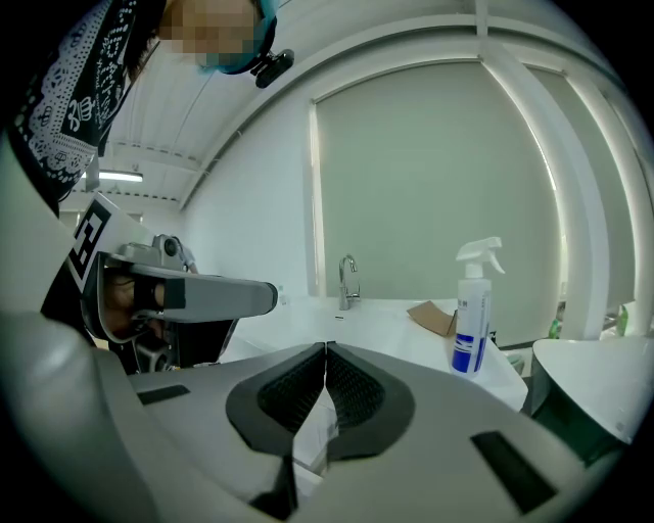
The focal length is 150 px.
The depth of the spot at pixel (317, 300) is 84.9 cm.
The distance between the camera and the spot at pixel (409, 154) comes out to 71.1 cm.
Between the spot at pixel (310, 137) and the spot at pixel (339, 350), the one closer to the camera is the spot at pixel (339, 350).
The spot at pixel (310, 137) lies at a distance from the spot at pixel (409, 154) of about 78.6 cm.
